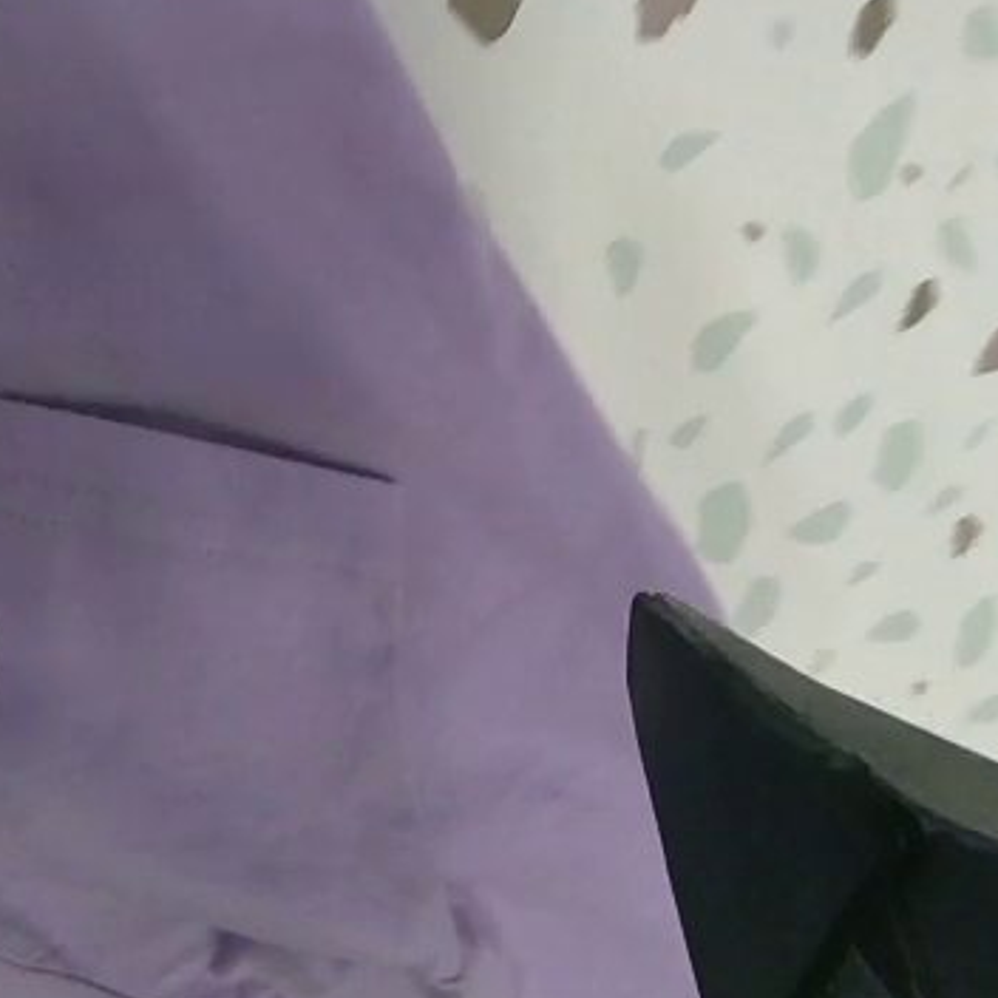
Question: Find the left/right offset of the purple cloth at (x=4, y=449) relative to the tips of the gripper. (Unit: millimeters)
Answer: 52 millimetres left

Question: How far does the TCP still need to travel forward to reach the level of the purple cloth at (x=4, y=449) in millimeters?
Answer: approximately 43 millimetres

